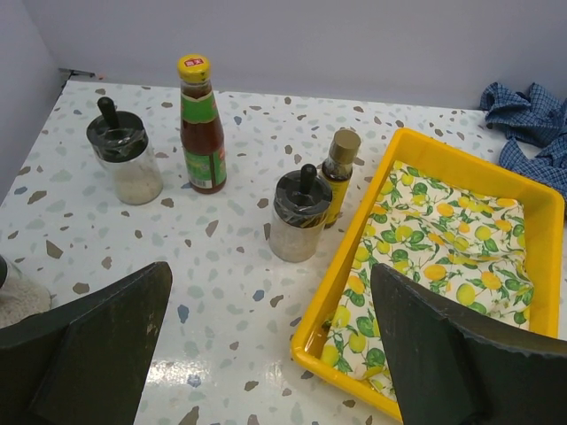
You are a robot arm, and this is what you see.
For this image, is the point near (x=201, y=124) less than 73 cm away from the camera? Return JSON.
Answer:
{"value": true}
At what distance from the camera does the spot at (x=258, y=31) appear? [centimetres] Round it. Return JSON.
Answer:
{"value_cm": 56}
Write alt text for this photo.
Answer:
A gripper hovers over a speckled white tabletop holding jars, bottles and a cloth-lined tray.
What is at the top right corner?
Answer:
It is a crumpled dark blue patterned cloth.
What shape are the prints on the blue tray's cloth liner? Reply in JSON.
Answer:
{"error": "the tray is yellow, not blue", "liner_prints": "rounded yellow and green fruit-like shapes"}
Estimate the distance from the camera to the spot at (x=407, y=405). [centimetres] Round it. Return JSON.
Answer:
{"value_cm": 11}
